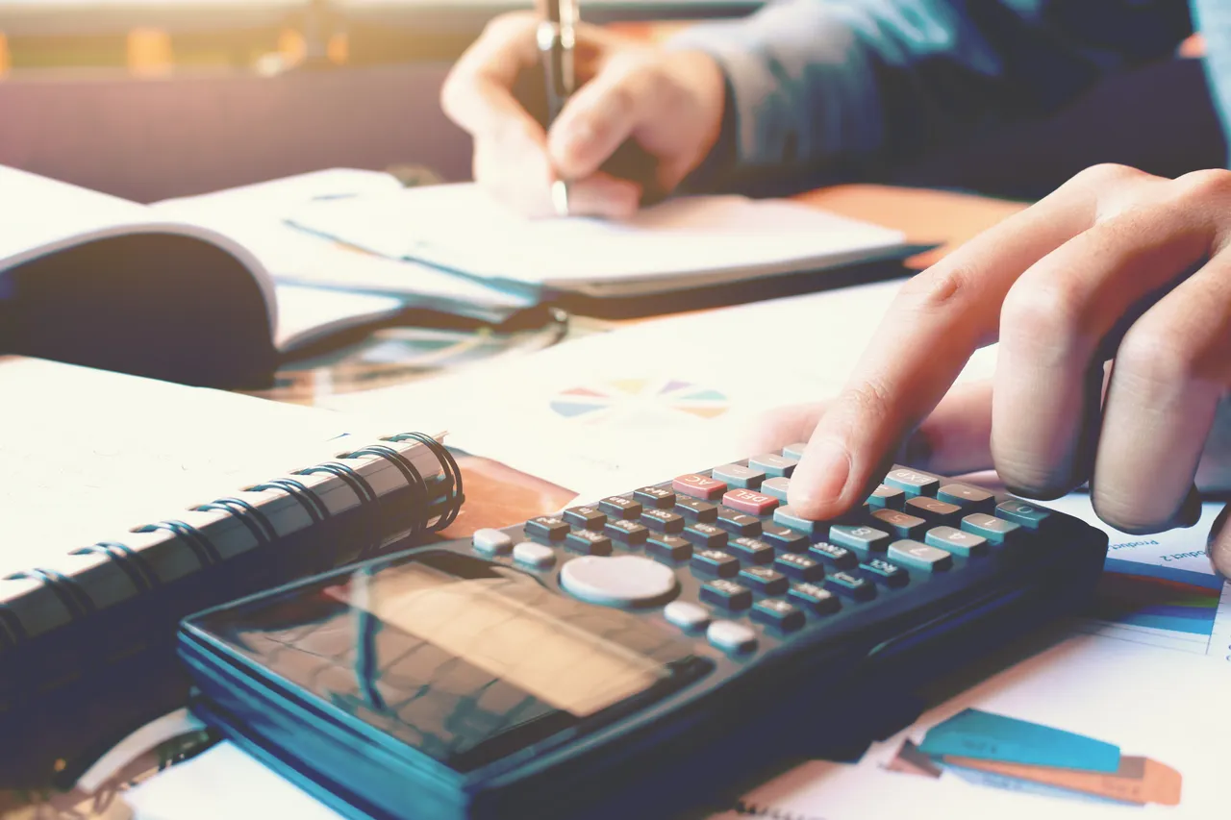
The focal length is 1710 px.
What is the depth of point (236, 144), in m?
0.593
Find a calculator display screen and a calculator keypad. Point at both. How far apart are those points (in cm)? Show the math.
Calculator display screen: pixel (457, 656), depth ≈ 24.4 cm
Calculator keypad: pixel (774, 543), depth ≈ 27.1 cm
Difference in the image plane ≈ 5.0 cm
Depth difference = 27.1 - 24.4 = 2.7 cm
Straight-line distance = √(difference in the image plane² + depth difference²) = √(5.0² + 2.7²) = 5.7 cm
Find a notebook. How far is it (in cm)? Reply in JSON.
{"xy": [600, 242], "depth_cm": 47.0}
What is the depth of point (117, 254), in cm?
36.5
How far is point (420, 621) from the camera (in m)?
0.251
